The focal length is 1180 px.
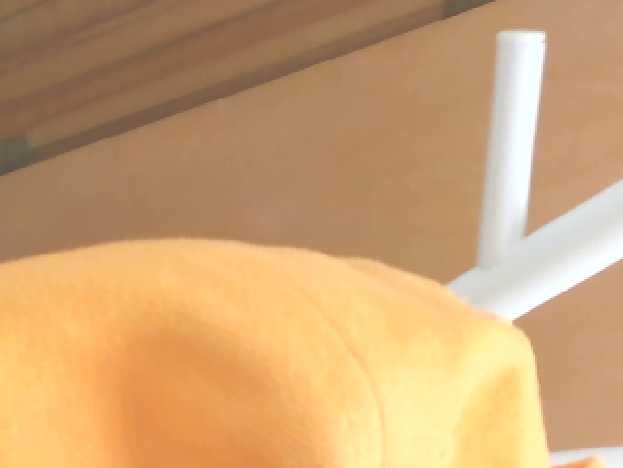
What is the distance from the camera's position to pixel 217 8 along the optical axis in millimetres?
1635

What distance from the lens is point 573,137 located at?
1.485m

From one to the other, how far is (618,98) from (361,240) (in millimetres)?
405

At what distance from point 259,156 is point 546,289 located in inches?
52.50

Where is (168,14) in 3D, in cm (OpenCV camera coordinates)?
(-19.8, -30.3, 166.2)

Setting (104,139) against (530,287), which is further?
(104,139)

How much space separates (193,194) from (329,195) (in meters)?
0.202

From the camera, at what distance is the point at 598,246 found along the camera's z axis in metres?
0.319

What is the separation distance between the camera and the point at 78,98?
1.742 m

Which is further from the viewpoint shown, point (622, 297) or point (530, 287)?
point (622, 297)

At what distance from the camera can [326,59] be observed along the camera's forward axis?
159.0cm

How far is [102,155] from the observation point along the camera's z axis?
5.662 ft

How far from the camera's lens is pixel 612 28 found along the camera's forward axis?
1.433 metres

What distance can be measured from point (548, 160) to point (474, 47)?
17.3 cm

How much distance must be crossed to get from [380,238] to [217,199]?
0.243 meters

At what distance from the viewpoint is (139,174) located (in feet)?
5.630

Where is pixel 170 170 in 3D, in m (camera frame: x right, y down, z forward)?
(-0.201, -0.090, 1.698)

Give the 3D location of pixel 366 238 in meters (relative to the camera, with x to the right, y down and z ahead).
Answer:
(0.077, 0.007, 1.642)

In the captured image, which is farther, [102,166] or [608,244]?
[102,166]

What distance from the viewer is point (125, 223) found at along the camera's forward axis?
1.749 m

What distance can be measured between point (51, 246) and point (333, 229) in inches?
17.72
